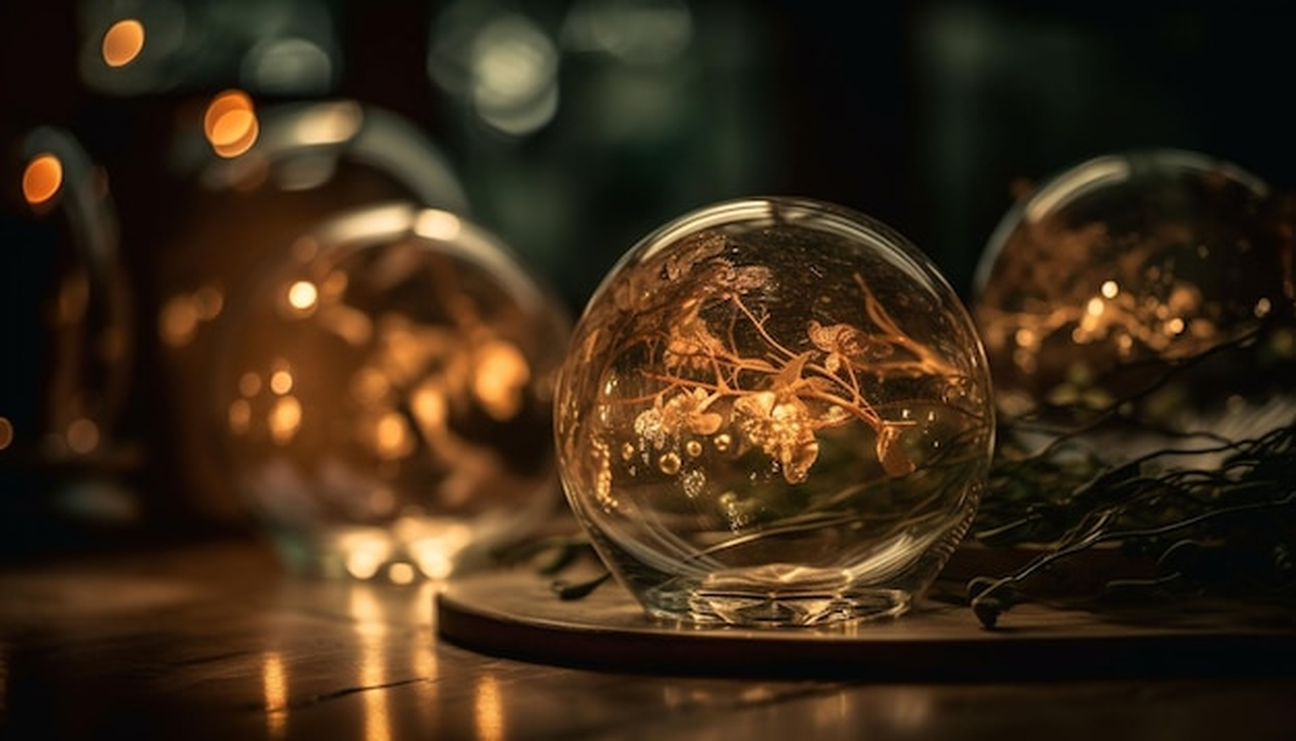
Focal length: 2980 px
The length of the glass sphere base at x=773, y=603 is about 0.074 meters.
